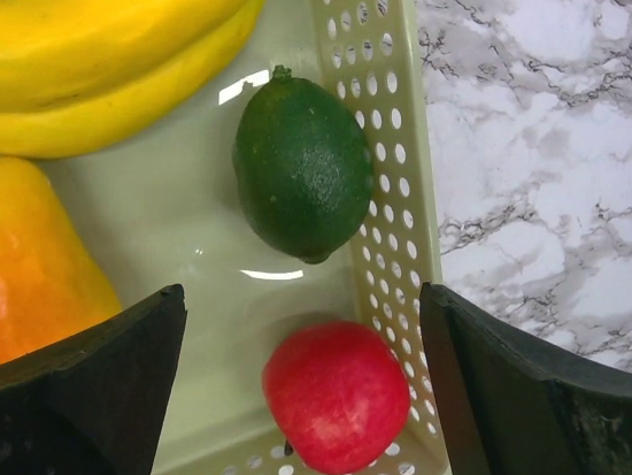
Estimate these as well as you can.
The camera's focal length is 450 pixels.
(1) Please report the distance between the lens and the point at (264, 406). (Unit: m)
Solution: 0.28 metres
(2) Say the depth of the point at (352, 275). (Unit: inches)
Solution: 11 inches
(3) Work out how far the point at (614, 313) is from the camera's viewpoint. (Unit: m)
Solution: 0.38 metres
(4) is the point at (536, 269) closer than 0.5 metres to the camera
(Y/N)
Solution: Y
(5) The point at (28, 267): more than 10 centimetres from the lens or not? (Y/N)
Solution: Y
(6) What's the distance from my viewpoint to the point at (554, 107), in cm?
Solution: 30 centimetres
